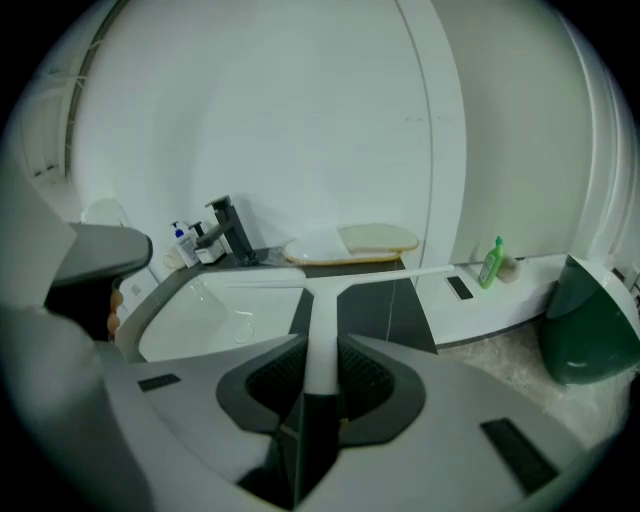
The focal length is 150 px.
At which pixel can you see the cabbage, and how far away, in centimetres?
not in this picture
Tell me how far into the scene the sink sits, measured from the camera.
38.4 cm
Is it the case that the spot at pixel (377, 141) lies farther from the camera than the spot at pixel (423, 219)?
no
